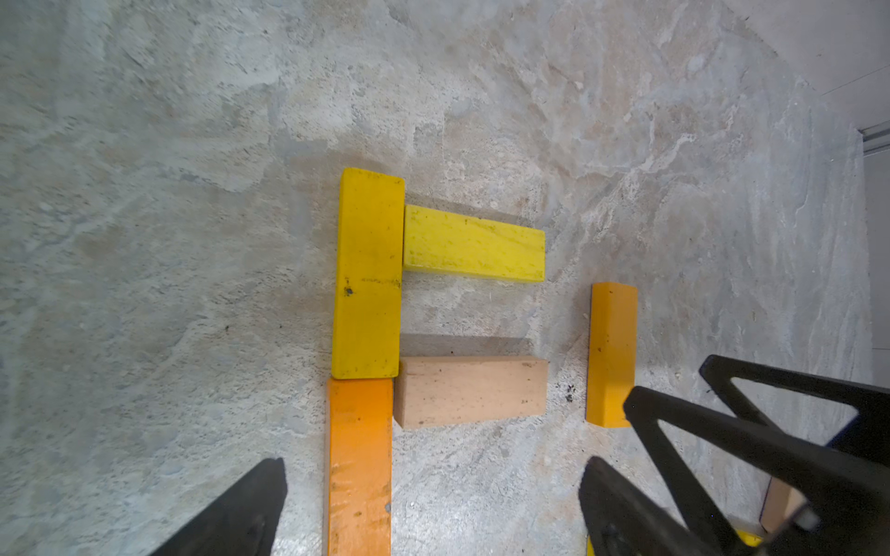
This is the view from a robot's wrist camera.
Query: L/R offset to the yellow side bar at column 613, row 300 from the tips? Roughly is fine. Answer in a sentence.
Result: The side-to-side move that centers the gripper on the yellow side bar at column 613, row 300 is 12 cm to the right.
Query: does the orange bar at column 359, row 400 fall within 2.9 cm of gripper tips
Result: no
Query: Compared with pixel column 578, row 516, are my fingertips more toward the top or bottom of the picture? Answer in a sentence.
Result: The fingertips are closer to the top edge than pixel column 578, row 516.
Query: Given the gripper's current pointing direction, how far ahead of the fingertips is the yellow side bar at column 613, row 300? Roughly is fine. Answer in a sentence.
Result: The gripper's remaining advance to be level with the yellow side bar at column 613, row 300 is 12 cm.
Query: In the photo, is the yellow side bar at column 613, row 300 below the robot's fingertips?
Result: No.
